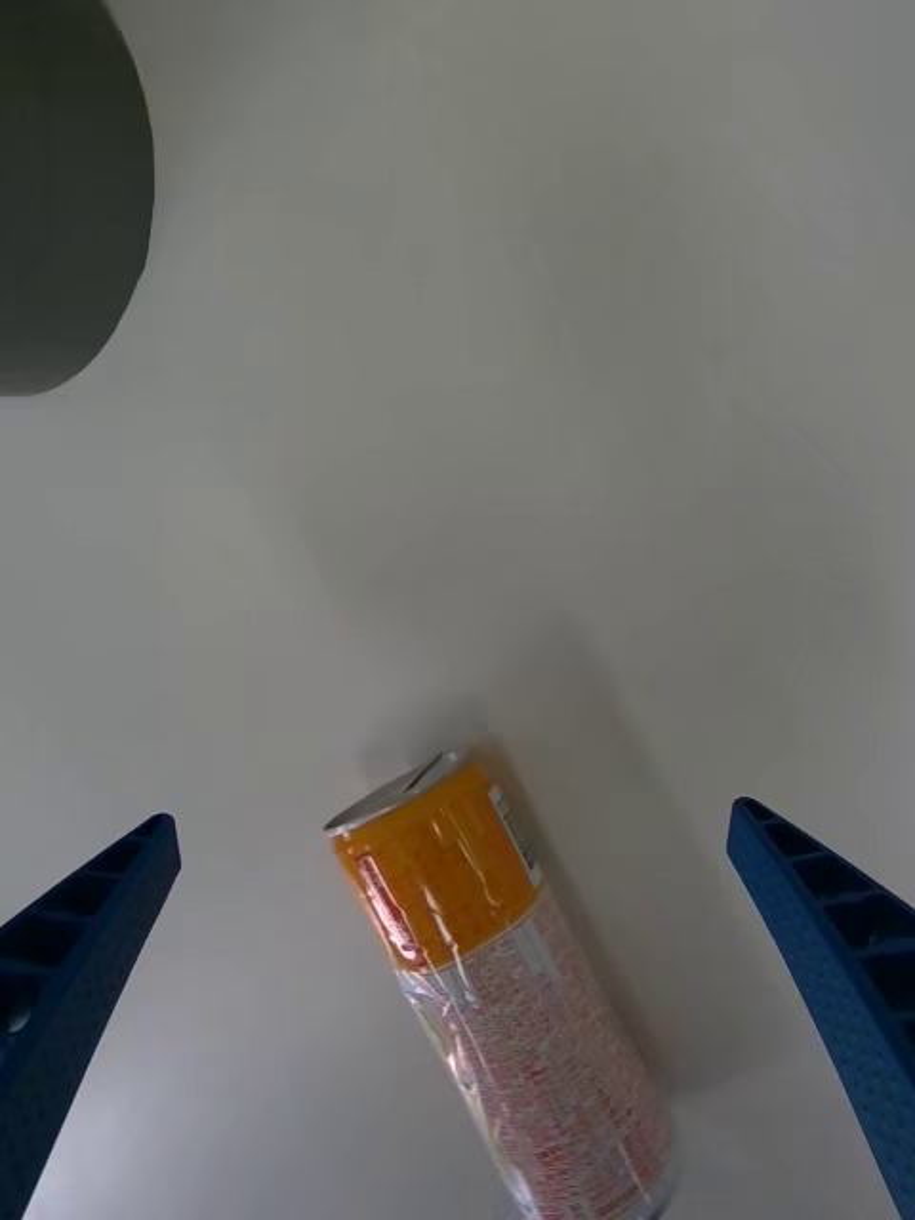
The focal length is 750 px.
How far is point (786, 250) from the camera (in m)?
0.188
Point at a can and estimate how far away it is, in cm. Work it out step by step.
Location: (500, 986)
Endpoints: (434, 1044), (590, 965)
Size in pixels = √((590 − 434)² + (1044 − 965)²) = 175 px
True size ≈ 4.9 cm
Distance = focal length × true size / size in pixels = 750 × 4.9 / 175 = 21.0 cm
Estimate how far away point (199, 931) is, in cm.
30.7
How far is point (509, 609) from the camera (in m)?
0.232
